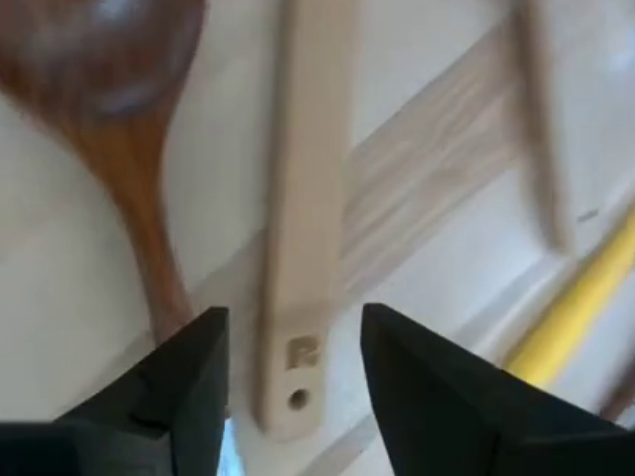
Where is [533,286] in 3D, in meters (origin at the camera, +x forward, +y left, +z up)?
(0.214, -0.085, -0.019)

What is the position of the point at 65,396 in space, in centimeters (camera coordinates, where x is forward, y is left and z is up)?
(14.5, 7.6, -4.8)

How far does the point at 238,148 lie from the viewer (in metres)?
0.14

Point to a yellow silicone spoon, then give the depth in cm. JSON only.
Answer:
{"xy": [627, 236], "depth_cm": 21.6}

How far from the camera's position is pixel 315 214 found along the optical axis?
15.9cm

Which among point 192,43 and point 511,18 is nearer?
point 192,43

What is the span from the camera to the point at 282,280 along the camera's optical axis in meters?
0.16

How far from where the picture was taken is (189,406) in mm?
64

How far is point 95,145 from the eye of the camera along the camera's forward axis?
11.6 centimetres

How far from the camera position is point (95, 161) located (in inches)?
4.66

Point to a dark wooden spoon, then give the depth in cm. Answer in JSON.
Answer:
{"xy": [117, 95], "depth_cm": 11.4}

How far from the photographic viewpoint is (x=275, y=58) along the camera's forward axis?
0.14 metres

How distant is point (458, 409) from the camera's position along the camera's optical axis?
0.227 feet

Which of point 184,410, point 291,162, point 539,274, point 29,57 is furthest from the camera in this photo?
point 539,274

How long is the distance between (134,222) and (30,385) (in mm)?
60

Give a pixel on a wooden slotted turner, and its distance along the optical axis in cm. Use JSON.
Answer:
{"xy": [300, 222], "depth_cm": 15.8}

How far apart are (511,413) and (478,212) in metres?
0.13

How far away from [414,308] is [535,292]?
5.7 cm

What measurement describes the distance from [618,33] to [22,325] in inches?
8.42

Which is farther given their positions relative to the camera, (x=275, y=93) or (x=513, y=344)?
(x=513, y=344)
